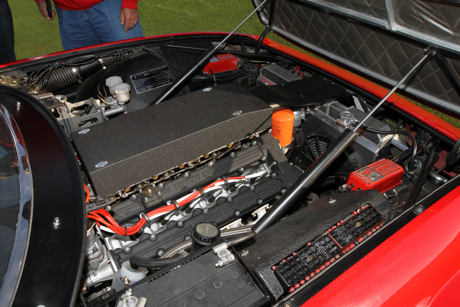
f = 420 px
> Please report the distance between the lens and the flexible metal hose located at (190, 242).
1.1 m
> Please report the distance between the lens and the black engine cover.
1.2 m
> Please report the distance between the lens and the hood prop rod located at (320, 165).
1.3 m
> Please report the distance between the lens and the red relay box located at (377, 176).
1.3 m
